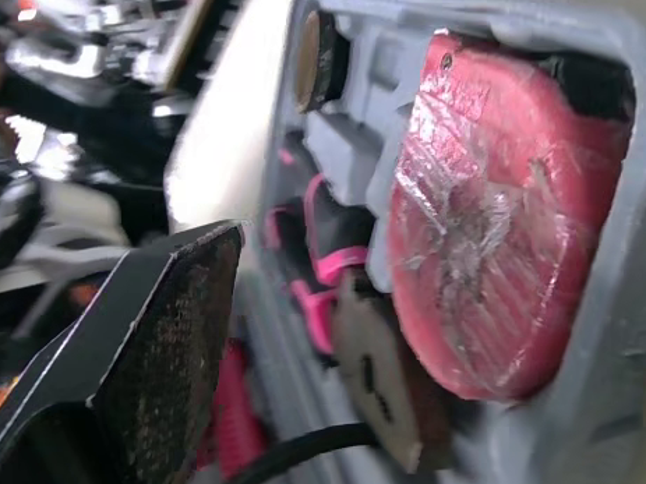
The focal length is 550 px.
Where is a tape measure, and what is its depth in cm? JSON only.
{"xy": [500, 232], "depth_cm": 8.4}
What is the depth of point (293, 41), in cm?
22.2
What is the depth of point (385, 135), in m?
0.16
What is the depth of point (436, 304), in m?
0.10
